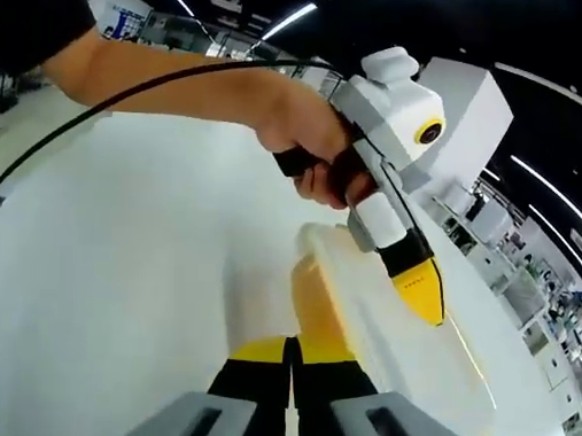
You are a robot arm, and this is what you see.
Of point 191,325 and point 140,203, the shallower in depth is point 191,325.
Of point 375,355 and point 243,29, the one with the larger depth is point 243,29.
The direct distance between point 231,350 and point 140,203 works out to 0.175 meters.
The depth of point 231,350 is 0.149 meters.
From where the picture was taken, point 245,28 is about 4.824 meters away.
